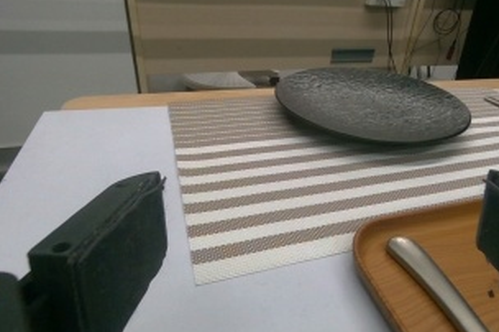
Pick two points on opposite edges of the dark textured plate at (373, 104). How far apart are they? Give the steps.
Physical span ≈ 19.9 cm
Edges: (276, 88), (470, 121)
Apparent span = √((470 - 276)² + (121 - 88)²) = 197 px
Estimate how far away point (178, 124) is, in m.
0.351
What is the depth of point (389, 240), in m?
0.218
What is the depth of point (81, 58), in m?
1.224
